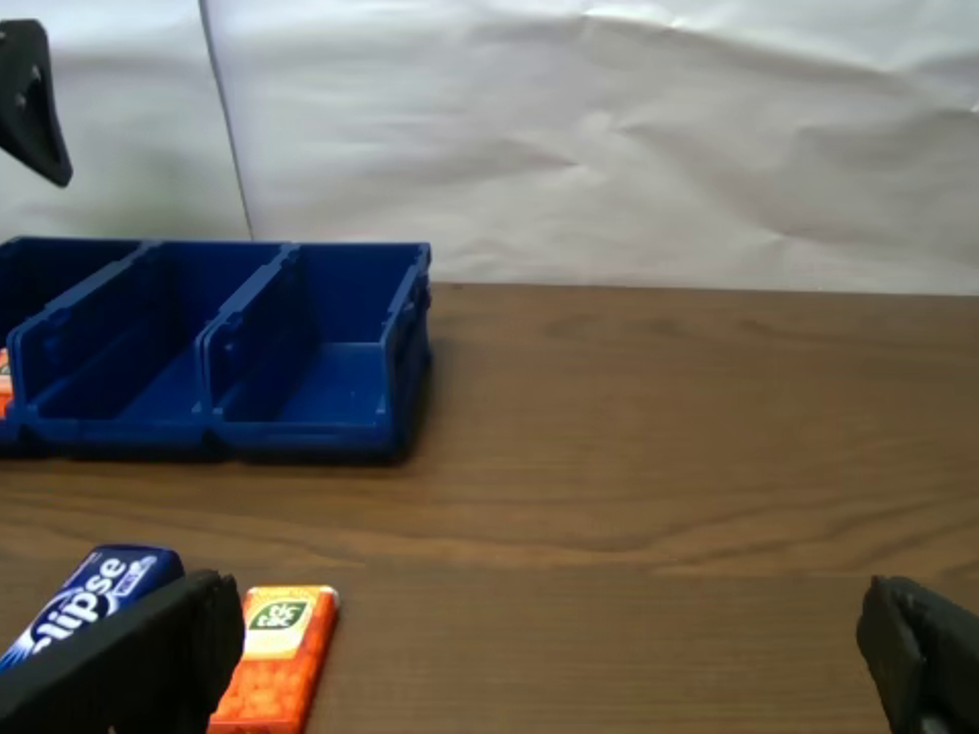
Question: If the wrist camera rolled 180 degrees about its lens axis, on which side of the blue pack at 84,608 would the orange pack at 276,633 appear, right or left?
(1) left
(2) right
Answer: (1)

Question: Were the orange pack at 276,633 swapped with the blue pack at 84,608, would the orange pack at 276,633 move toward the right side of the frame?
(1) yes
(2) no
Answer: (2)

